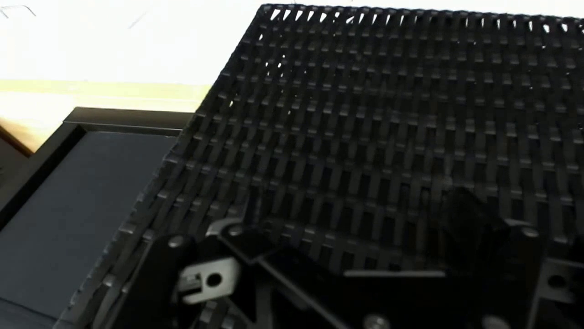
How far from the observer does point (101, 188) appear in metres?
0.466

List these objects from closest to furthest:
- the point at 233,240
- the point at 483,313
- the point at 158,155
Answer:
the point at 483,313, the point at 233,240, the point at 158,155

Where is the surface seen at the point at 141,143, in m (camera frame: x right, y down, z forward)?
(-0.233, -0.035, 0.512)

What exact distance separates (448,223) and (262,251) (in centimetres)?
10.2

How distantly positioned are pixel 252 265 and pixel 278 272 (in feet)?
0.036

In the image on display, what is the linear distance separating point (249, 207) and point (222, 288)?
33 mm

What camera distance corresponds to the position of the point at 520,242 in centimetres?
11.0

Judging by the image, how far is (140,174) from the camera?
472mm

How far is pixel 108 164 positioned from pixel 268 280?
0.486 m

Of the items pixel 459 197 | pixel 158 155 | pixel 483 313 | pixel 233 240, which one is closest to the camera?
pixel 483 313

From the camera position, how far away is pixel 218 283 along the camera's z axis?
0.377 feet

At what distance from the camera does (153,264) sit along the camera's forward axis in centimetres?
9.7

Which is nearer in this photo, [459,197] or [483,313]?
[483,313]

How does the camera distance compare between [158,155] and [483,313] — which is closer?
[483,313]

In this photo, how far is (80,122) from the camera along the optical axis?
0.554 m

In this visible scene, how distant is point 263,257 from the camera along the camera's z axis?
0.094 m

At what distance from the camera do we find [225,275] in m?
0.113

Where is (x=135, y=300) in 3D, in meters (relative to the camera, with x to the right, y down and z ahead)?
(-0.039, 0.033, 0.083)

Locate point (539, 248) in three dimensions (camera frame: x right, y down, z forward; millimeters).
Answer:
(79, 27, 108)

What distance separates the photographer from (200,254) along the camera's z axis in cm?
11.1

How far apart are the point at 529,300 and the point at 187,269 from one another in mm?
90

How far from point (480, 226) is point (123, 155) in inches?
19.57
